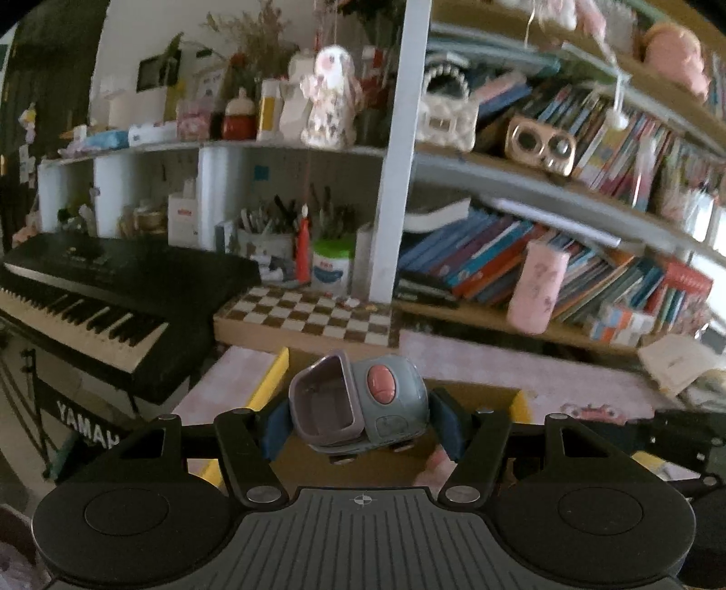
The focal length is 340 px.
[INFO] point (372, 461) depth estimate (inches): 13.6
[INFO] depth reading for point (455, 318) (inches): 24.5
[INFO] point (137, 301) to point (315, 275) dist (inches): 14.1
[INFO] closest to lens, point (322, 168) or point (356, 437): point (356, 437)
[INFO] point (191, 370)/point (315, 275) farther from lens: point (315, 275)
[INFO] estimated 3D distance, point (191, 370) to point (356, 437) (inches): 16.2
